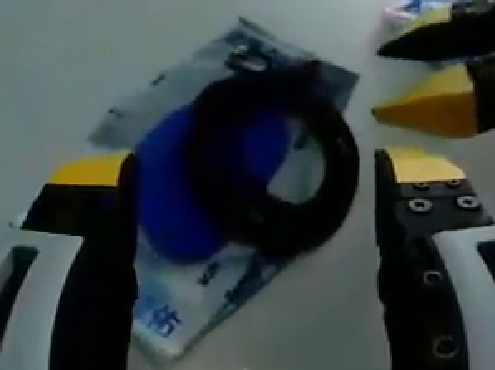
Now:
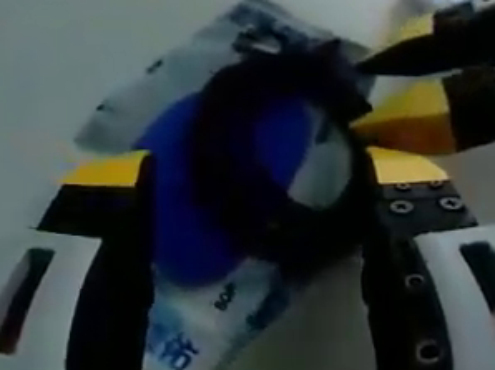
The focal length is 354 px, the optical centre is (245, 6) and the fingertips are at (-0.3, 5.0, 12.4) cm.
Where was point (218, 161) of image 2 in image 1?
[209, 159]
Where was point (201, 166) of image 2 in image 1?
[194, 163]
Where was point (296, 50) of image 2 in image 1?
[279, 69]
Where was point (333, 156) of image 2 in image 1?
[309, 161]
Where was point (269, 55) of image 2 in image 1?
[256, 72]
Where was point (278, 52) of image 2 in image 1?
[263, 70]
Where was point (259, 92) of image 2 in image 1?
[247, 103]
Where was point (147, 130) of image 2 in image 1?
[149, 132]
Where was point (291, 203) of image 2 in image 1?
[271, 198]
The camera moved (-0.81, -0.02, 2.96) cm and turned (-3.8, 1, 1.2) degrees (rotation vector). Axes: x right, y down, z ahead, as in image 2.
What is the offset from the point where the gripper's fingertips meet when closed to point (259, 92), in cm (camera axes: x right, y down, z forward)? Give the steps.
Match in image 1: (247, 103)
Lens distortion: small
Without the rotation = (247, 103) rotated by (3.8, -1, -1.2) degrees = (243, 78)
Shift in x = 243 − 259 = -16 px
Pixels from centre = 243 − 245 = -2 px
Depth = (focal length × move right − pixels from centre × move ahead) ÷ shift = (354 × (-0.81) − (-2) × 2.96) ÷ (-16) = (-286.74 − (-5.92)) ÷ (-16) = -280.82 ÷ (-16) = 17.6 cm
Right of the camera = (x − centre x) × depth ÷ focal length = (259 − 245) × 17.6 ÷ 354 = 0.7 cm
Down from the camera = (y − centre y) × depth ÷ focal length = (92 − 6) × 17.6 ÷ 354 = 4.3 cm
From the fingertips = (right, down, depth) − fingertips = (0.7, 4.3, 17.6) − (-0.3, 5.0, 12.4) = (1.0, -0.7, 5.2) cm
Between the fingers? no
